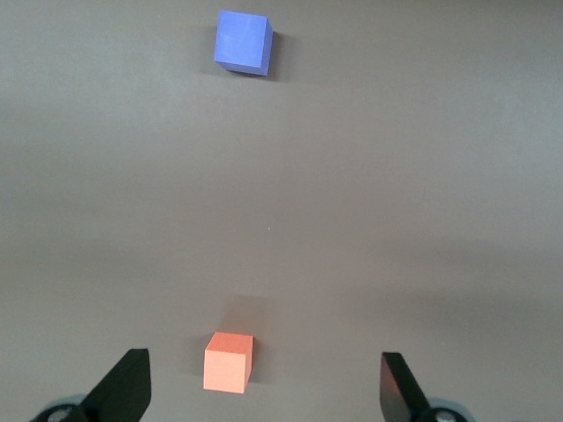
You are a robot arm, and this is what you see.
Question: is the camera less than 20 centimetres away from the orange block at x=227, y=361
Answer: No.

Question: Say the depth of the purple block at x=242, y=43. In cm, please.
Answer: The purple block at x=242, y=43 sits about 48.5 centimetres away.

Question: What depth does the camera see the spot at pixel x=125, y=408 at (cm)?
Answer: Its depth is about 12.9 centimetres.

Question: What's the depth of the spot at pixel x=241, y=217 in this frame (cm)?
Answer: Around 58.7 centimetres.

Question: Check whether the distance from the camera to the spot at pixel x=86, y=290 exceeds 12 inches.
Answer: Yes.

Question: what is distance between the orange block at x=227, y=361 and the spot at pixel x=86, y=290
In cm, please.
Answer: About 25.8 centimetres, straight-line.

